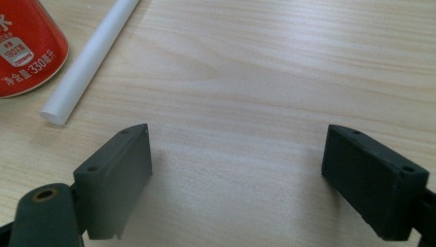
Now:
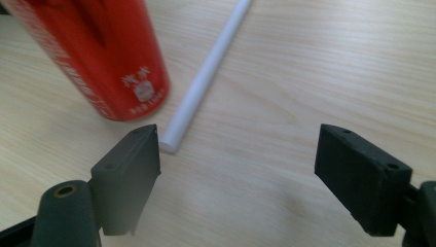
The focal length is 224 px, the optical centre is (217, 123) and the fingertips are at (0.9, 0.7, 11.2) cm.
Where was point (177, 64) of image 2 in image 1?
[80, 26]
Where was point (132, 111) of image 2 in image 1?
[7, 81]
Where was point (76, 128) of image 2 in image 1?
out of view
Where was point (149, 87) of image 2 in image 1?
[22, 47]
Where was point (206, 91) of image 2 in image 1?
[108, 51]
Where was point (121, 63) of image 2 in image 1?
out of view
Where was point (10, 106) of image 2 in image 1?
out of view
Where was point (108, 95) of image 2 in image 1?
out of view
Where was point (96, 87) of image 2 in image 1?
out of view
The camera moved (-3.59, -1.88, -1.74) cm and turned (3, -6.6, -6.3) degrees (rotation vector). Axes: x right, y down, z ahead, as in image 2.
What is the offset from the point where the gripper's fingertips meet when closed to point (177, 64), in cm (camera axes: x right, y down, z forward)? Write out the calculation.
In image 1: (80, 26)
Lens distortion: small
Corrected for the turn = (80, 26) rotated by (-3, 6.6, 6.3) degrees = (125, 33)
Shift in x = 125 − 177 = -52 px
Pixels from centre = 125 − 217 = -92 px
Depth = (focal length × move right − pixels from centre × move ahead) ÷ shift = (224 × (-3.59) − (-92) × (-1.74)) ÷ (-52) = (-804.16 − 160.08) ÷ (-52) = -964.24 ÷ (-52) = 18.5 cm
Right of the camera = (x − centre x) × depth ÷ focal length = (177 − 217) × 18.5 ÷ 224 = -3.3 cm
Down from the camera = (y − centre y) × depth ÷ focal length = (64 − 123) × 18.5 ÷ 224 = -4.9 cm
Offset = (right, down, depth) − fingertips = (-3.3, -4.9, 18.5) − (0.9, 0.7, 11.2) = (-4.2, -5.6, 7.3) cm
Would the fingertips close on that exact spot? no
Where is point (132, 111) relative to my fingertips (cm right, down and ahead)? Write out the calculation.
In image 1: (7, 81)
Lens distortion: small
Corrected for the turn = (7, 81) rotated by (-3, 6.6, 6.3) degrees = (57, 77)
Shift in x = 57 − 132 = -75 px
Pixels from centre = 57 − 217 = -160 px
Depth = (focal length × move right − pixels from centre × move ahead) ÷ shift = (224 × (-3.59) − (-160) × (-1.74)) ÷ (-75) = (-804.16 − 278.4) ÷ (-75) = -1082.56 ÷ (-75) = 14.4 cm
Right of the camera = (x − centre x) × depth ÷ focal length = (132 − 217) × 14.4 ÷ 224 = -5.5 cm
Down from the camera = (y − centre y) × depth ÷ focal length = (111 − 123) × 14.4 ÷ 224 = -0.8 cm
Offset = (right, down, depth) − fingertips = (-5.5, -0.8, 14.4) − (0.9, 0.7, 11.2) = (-6.4, -1.5, 3.2) cm
Would the fingertips close on that exact spot? no
